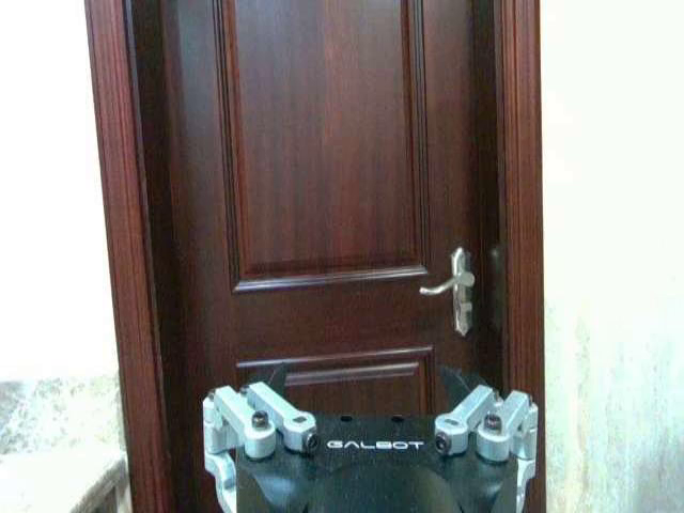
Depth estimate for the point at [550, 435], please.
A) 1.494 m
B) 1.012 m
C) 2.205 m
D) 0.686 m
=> D
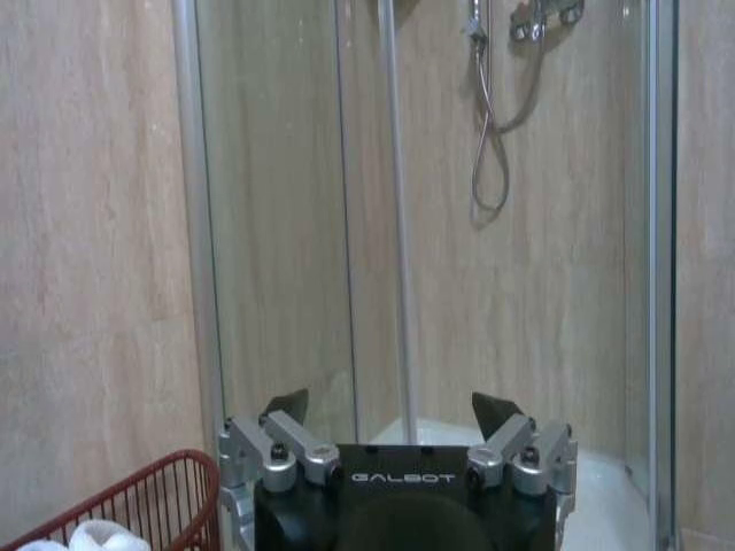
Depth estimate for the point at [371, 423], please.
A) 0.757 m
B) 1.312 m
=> B
